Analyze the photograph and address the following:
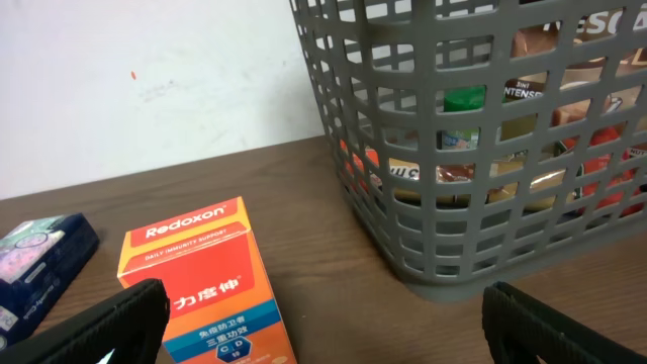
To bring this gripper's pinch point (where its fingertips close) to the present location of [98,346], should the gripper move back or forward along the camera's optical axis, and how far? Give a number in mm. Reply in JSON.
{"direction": "back", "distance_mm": 27}

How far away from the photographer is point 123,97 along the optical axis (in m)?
0.547

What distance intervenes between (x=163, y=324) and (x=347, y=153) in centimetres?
22.9

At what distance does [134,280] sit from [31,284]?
264 mm

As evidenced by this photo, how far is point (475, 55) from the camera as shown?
0.430 metres

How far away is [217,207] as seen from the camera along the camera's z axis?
197mm

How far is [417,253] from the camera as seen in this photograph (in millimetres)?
245

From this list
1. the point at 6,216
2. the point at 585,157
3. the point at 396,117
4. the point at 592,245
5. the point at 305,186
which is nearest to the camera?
the point at 396,117

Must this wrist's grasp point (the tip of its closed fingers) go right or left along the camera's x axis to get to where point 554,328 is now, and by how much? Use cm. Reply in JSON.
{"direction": "right", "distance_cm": 4.7}

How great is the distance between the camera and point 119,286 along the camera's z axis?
35.8cm

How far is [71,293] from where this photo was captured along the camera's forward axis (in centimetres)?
36.0

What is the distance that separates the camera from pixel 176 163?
620mm

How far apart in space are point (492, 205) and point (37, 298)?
429mm

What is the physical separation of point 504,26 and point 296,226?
312 mm

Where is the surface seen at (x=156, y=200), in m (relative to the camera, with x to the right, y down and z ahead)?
(-0.266, 0.028, 0.511)

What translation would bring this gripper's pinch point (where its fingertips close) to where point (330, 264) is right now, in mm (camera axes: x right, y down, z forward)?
(5, 51, 247)

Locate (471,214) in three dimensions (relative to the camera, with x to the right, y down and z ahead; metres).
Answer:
(0.093, 0.021, 0.209)

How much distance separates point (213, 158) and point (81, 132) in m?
0.224

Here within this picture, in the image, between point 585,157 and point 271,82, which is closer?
point 585,157

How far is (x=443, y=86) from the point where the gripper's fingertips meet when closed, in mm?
117

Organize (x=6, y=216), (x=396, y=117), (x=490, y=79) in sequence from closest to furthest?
(x=490, y=79) → (x=396, y=117) → (x=6, y=216)

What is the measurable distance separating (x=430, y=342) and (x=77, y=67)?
0.622 m

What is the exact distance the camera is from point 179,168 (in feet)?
1.981

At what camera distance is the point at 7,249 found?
1.138 feet

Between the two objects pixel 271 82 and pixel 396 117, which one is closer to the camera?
pixel 396 117

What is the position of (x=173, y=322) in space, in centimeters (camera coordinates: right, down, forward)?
(-8.6, 7.8, 18.3)
